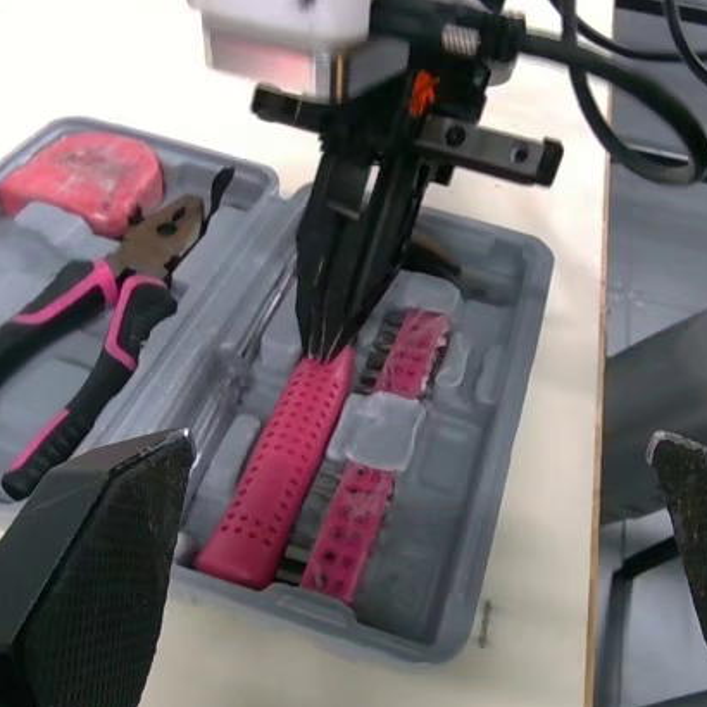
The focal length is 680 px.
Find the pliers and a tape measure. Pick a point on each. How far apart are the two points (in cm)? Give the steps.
Pliers: at (125, 361), depth ≈ 23.9 cm
Tape measure: at (83, 178), depth ≈ 29.4 cm
Offset in the image plane ≈ 9.1 cm
Depth offset = 29.4 − 23.9 = 5.5 cm
Total distance = √(offset in the image plane² + depth offset²) = √(9.1² + 5.5²) = 10.6 cm
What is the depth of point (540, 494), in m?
0.238
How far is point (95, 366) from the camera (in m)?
0.237
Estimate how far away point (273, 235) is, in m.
0.290
